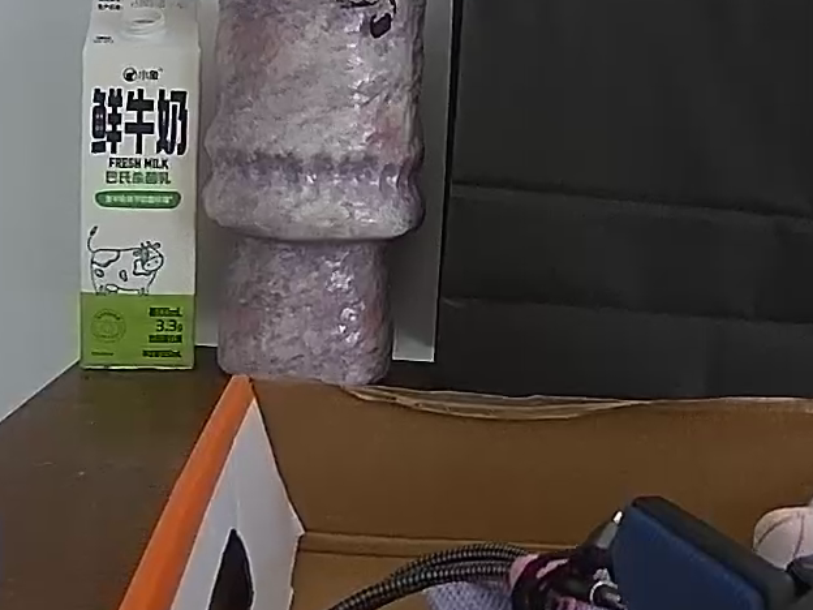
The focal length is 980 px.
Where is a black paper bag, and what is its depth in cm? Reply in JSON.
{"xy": [666, 43], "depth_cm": 52.2}
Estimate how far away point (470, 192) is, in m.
0.54
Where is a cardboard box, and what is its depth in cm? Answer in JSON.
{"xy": [304, 490], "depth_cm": 37.0}
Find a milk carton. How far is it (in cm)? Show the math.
Location: (145, 38)
Edges: (82, 180), (196, 182)
Span in pixels = sqrt((196 - 82)**2 + (182 - 180)**2) = 114 px
Real span ~ 7.0 cm
Distance from the camera = focal length * real span / span in pixels = 980 * 7.0 / 114 = 60.2 cm
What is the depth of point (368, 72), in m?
0.54
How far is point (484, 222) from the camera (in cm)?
54.4
